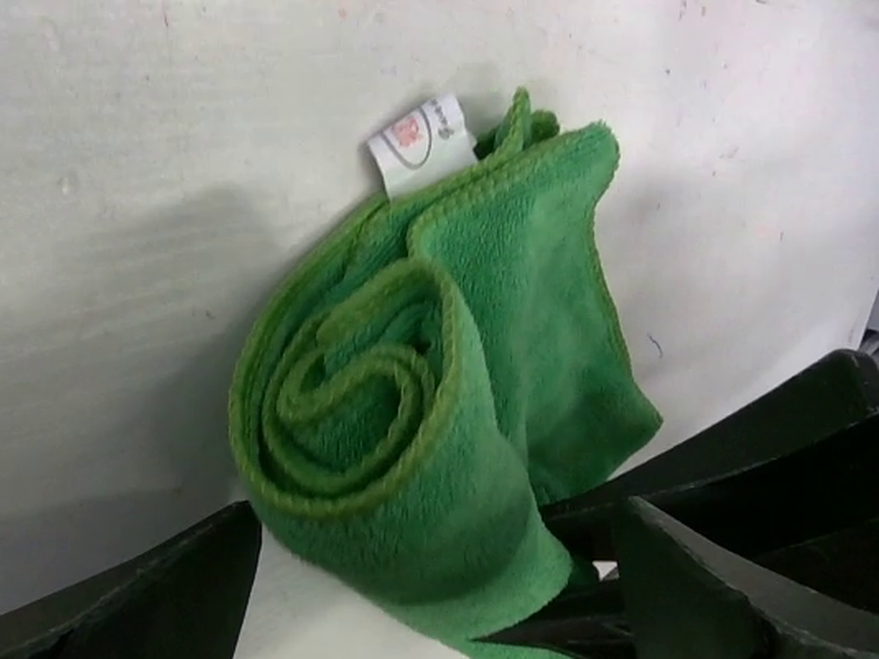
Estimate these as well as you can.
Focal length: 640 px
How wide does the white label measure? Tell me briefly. 0.017 metres, roughly.
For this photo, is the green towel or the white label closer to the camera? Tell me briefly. Closer: the green towel
